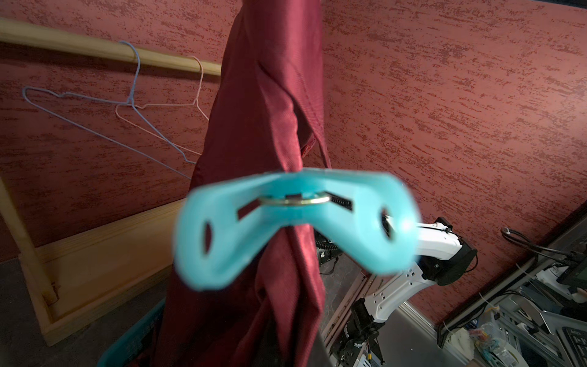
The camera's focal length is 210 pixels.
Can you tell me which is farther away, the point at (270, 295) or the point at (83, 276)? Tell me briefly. Looks like the point at (83, 276).
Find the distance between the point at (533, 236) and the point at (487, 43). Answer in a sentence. I get 526mm.
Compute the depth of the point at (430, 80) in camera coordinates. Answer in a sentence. The point at (430, 80) sits about 661mm away.
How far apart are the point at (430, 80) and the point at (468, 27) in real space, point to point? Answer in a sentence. That's roughly 144mm.
